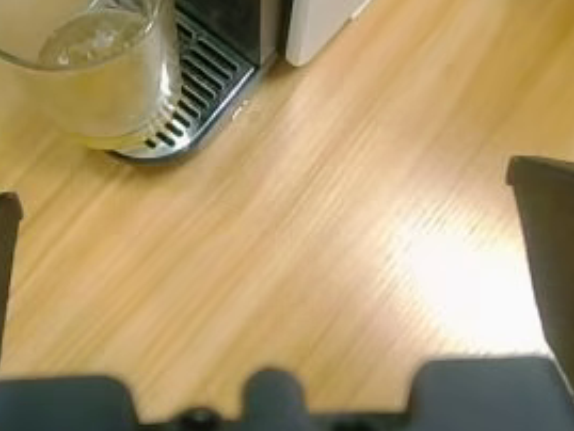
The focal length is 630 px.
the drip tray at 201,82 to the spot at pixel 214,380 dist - 13.8 cm
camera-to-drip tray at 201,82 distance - 29.5 cm
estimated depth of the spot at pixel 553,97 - 33.8 cm
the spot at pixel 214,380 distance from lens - 28.5 cm
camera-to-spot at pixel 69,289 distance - 28.9 cm
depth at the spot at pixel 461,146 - 32.7 cm
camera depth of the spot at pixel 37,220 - 29.6 cm
